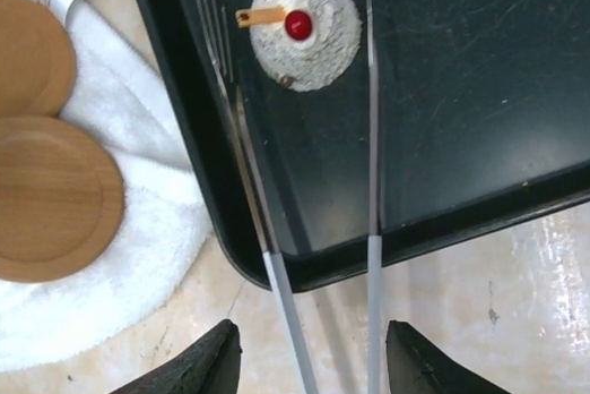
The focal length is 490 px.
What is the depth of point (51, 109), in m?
0.269
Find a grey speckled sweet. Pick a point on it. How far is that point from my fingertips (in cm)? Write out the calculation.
Where the fingertips would meet: at (316, 330), depth ≈ 14.9 cm
Grey speckled sweet: at (306, 63), depth ≈ 25.1 cm
Ahead = object depth - fingertip depth = 25.1 - 14.9 = 10.2 cm
Right of the fingertips ≈ -0.8 cm
Down from the fingertips ≈ -12.3 cm
Straight-line distance = √(ahead² + right² + down²) = √(10.2² + (-0.8)² + (-12.3)²) = 16.0 cm
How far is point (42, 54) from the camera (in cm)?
27.2
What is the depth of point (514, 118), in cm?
24.0
